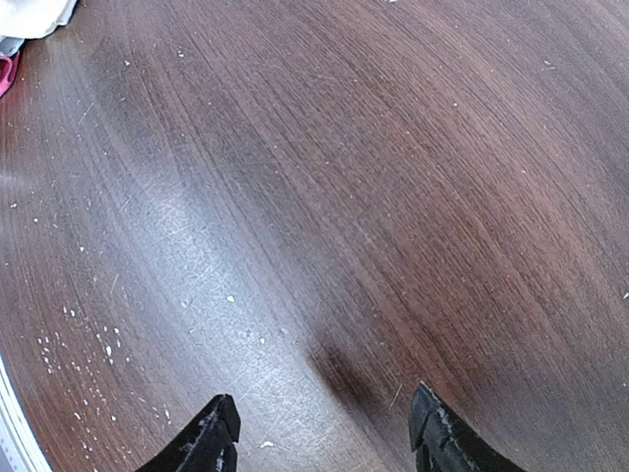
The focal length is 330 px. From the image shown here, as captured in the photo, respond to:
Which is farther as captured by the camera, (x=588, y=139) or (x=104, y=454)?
(x=104, y=454)

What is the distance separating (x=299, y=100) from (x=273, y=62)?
2.6 cm

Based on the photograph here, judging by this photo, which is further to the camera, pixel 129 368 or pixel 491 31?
pixel 129 368

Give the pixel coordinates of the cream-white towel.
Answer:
(34,16)

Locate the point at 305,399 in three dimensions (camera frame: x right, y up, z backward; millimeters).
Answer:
(-6, -66, -122)

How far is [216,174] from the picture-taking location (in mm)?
139

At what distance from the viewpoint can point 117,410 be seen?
0.491 feet

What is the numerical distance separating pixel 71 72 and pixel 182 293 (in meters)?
0.205

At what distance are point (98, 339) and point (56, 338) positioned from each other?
5.4cm

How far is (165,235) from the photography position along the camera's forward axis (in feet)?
0.475

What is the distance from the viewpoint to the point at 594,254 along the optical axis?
96 millimetres

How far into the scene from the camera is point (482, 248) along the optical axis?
109 mm

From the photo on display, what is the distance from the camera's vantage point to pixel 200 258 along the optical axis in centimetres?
13.8

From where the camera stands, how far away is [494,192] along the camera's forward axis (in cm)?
10.8

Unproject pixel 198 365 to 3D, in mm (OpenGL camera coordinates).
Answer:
(-55, -59, -136)

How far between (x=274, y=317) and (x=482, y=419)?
0.299 ft

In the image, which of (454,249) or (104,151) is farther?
(104,151)

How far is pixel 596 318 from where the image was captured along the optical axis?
0.093m
